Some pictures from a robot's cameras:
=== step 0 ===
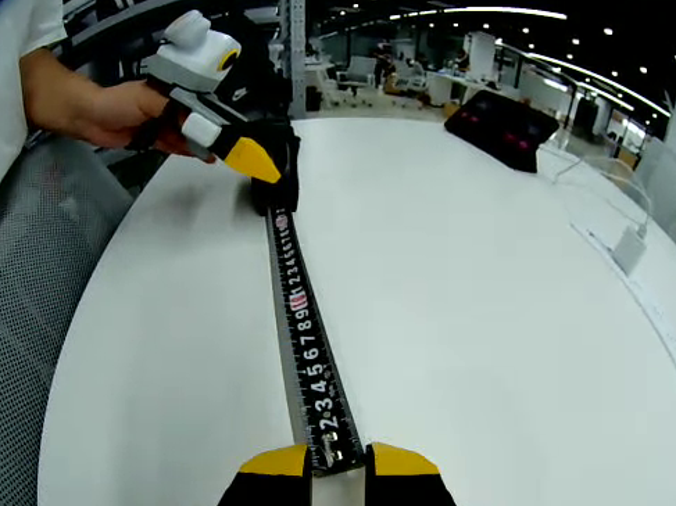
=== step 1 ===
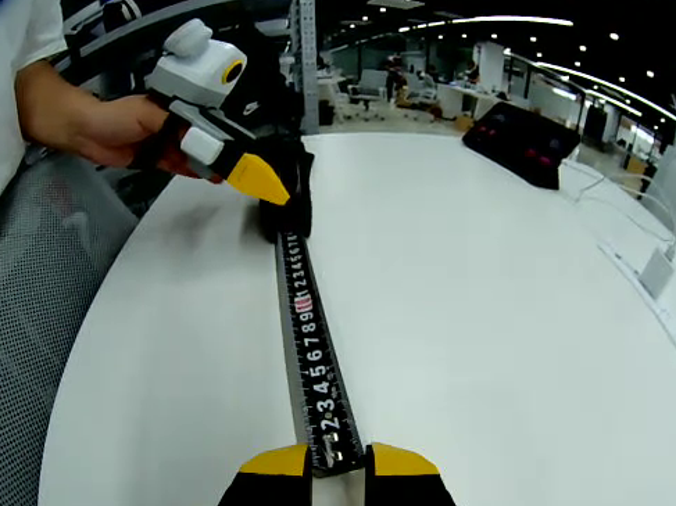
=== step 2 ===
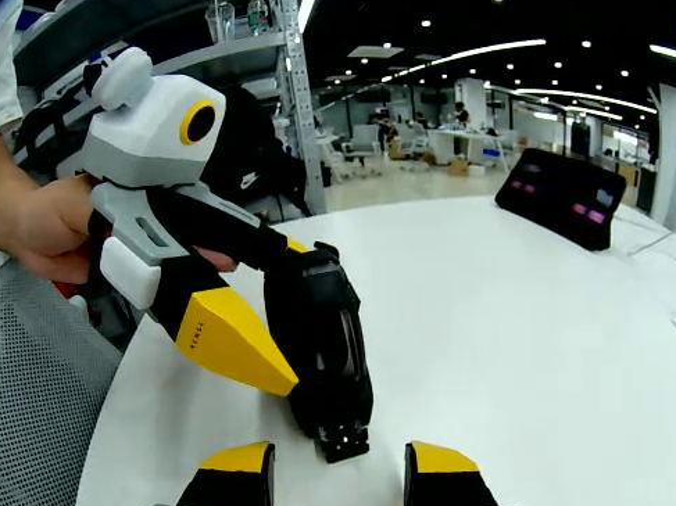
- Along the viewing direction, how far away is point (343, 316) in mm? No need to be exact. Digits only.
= 137
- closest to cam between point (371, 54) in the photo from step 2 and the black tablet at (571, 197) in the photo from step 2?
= black tablet at (571, 197) in the photo from step 2
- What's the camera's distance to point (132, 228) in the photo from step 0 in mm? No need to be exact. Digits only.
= 282
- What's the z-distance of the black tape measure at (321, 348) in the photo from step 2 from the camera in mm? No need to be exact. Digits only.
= 135
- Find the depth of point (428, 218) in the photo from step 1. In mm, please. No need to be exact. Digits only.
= 302
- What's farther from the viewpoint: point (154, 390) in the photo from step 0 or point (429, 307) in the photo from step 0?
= point (429, 307) in the photo from step 0
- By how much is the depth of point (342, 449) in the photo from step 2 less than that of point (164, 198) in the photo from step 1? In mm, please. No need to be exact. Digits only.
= 247
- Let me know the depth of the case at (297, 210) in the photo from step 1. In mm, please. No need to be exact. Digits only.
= 251
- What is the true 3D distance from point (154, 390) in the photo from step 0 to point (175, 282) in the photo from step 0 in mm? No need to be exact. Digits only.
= 96
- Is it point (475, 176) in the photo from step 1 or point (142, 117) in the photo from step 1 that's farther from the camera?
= point (475, 176) in the photo from step 1
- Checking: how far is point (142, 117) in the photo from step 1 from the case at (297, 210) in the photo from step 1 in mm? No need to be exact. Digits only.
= 173
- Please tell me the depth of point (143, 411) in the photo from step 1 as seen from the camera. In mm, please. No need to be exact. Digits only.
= 130
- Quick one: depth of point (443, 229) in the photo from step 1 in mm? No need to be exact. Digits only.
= 285
